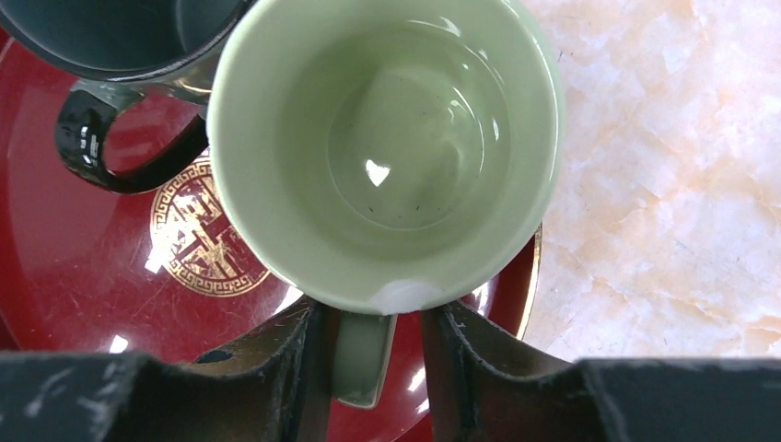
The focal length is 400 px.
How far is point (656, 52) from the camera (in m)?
0.17
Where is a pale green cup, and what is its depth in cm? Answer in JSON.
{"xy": [386, 117], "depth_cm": 15.3}
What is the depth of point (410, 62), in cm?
13.9
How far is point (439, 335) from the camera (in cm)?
8.6
